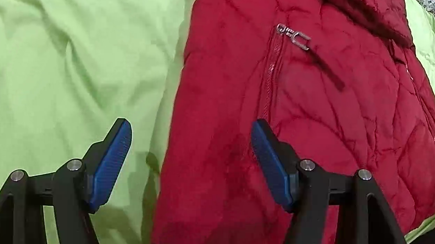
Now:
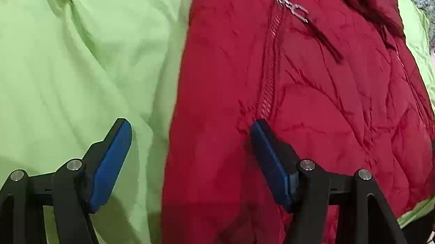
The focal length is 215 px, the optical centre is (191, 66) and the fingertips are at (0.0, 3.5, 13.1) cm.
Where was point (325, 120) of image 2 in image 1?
[323, 151]
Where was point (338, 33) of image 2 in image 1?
[341, 58]
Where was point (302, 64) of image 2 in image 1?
[301, 96]
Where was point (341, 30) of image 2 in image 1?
[344, 54]
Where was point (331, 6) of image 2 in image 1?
[335, 27]
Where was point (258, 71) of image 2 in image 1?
[252, 110]
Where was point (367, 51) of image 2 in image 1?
[373, 70]
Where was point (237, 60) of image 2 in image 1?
[232, 100]
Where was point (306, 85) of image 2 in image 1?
[305, 118]
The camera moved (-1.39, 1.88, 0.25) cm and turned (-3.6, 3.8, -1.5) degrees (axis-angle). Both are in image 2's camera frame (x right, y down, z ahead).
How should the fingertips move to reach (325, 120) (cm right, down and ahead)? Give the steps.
In image 1: (323, 151)
Lens distortion: too large to triangulate
Estimated depth ≈ 14.7 cm
Right of the camera ≈ 11.0 cm
Down from the camera ≈ 4.4 cm
Offset = (right, down, depth) − fingertips = (11.0, 4.4, 14.7) − (0.0, 3.5, 13.1) = (11.0, 0.9, 1.6) cm
If I closed now, would that point be between the fingertips? no
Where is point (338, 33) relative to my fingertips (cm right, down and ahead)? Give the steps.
In image 1: (341, 58)
Lens distortion: too large to triangulate
Estimated depth ≈ 19.5 cm
Right of the camera ≈ 16.4 cm
Down from the camera ≈ -3.6 cm
Offset = (right, down, depth) − fingertips = (16.4, -3.6, 19.5) − (0.0, 3.5, 13.1) = (16.4, -7.1, 6.4) cm
If I closed now, would that point be between the fingertips? no
